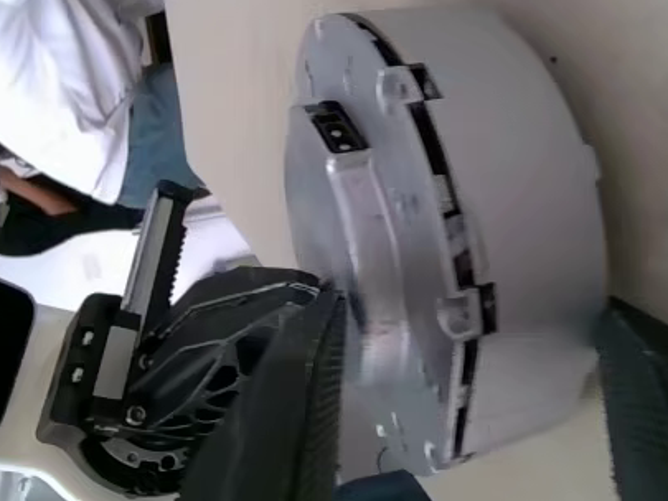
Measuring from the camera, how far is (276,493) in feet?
0.206

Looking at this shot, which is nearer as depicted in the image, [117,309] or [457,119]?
[457,119]

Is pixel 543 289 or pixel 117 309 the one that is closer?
pixel 543 289

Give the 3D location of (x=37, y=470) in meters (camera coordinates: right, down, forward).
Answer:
(-0.079, 0.059, 0.181)

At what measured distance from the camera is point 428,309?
9.3 cm

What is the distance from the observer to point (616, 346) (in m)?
0.081

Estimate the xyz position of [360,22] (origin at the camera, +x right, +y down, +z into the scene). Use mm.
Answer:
(4, -34, 95)

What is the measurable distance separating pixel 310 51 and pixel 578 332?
0.078 meters

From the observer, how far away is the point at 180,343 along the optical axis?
5.83 inches

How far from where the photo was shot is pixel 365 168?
103mm

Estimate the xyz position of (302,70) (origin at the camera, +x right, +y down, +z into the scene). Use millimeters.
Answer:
(-7, -40, 141)

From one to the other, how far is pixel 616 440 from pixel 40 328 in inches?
6.44

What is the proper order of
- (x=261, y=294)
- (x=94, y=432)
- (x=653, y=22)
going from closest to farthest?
(x=653, y=22)
(x=261, y=294)
(x=94, y=432)

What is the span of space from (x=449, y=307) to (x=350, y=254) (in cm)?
2.2

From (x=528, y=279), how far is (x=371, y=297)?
0.026m

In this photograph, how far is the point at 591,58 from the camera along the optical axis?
0.099 m

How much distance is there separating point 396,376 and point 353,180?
0.116 ft

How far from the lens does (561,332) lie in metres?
0.090

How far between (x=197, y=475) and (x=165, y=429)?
0.105 m

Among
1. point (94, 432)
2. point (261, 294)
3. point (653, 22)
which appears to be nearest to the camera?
point (653, 22)

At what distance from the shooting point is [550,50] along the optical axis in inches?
4.28

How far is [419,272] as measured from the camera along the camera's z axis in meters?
0.093

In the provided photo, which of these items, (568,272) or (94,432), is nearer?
(568,272)
